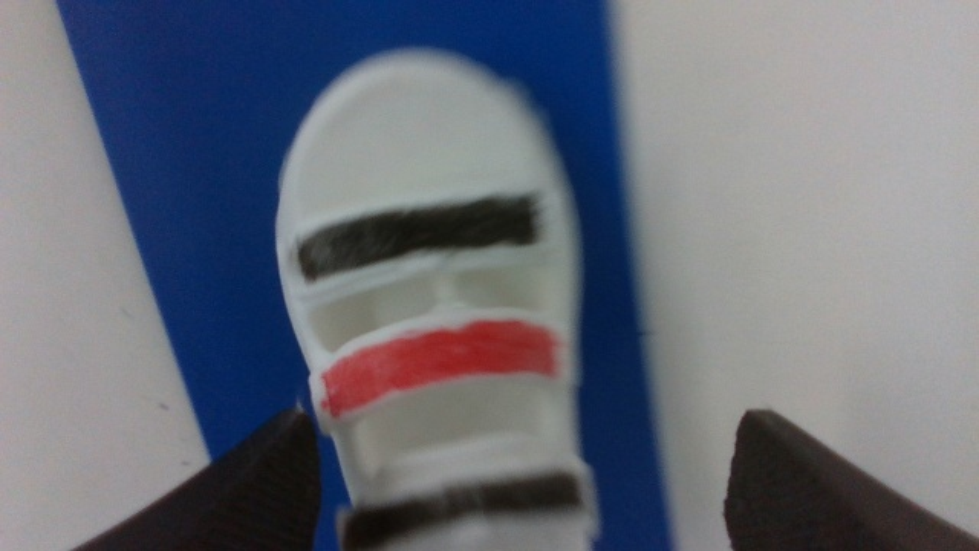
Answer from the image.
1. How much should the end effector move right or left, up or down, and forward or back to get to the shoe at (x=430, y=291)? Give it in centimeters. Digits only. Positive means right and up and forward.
(-1.5, +3.0, +0.5)
